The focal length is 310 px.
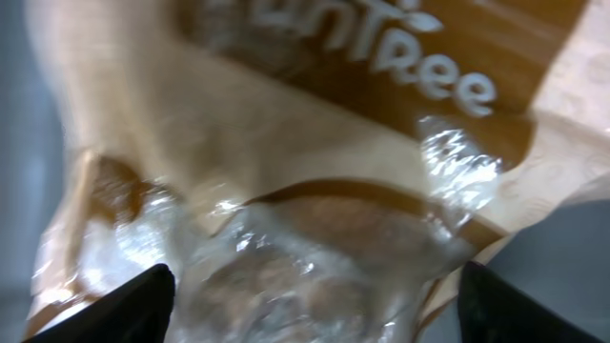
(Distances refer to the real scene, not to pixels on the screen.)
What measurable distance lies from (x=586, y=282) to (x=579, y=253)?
0.01 m

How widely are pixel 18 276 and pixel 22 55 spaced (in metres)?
0.11

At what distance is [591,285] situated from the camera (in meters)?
0.12

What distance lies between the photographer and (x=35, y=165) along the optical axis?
144 mm

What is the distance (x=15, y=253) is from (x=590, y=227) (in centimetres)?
25.5

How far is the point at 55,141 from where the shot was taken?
0.14 metres

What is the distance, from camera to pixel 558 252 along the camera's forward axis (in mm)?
116

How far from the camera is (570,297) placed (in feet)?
0.40

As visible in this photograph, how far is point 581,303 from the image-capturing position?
121 mm

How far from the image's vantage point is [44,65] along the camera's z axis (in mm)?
128

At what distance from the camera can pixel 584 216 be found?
0.11 m

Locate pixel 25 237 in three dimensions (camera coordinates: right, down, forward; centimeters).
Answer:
(-14.2, 3.3, 15.5)

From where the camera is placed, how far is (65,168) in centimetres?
14.8

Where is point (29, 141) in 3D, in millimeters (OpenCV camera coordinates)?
(-125, -14, 138)

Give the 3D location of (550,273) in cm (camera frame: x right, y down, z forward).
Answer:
(9.5, 4.0, 12.0)
